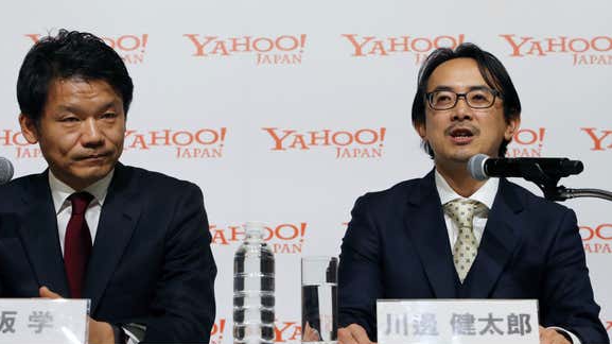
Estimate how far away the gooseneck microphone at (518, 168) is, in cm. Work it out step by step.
Edge pixels: (467, 166), (583, 166)
Actual span across the line of sight: about 17.8 cm
Span in pixels = 583 - 467 = 116 px
Focal length: about 2570 px
Depth = focal length * actual span / span in pixels = 2570 * 17.8 / 116 = 394.4 cm
